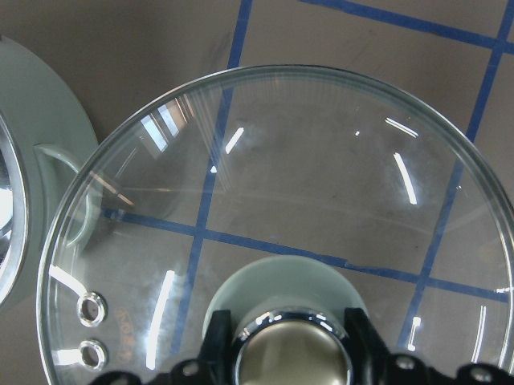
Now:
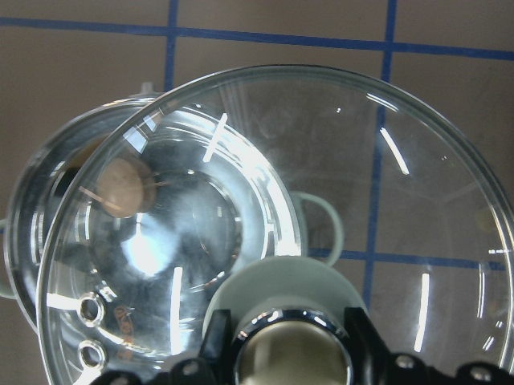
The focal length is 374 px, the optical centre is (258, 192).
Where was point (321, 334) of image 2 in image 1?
moved
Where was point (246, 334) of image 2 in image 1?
moved
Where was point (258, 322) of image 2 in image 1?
moved
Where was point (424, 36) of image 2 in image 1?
out of view
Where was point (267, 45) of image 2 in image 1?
out of view
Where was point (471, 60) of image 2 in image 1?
[359, 17]
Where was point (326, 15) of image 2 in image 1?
out of view
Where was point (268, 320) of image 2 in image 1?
moved
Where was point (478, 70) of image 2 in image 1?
[365, 31]
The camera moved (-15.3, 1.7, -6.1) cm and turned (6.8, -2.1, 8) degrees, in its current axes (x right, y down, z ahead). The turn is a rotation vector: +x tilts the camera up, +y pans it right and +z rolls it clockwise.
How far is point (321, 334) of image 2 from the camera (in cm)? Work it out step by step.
Match in image 1: it moved, so can't triangulate
Depth ≈ 12.8 cm
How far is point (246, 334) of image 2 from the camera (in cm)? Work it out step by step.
Match in image 1: it moved, so can't triangulate
Depth ≈ 13.1 cm
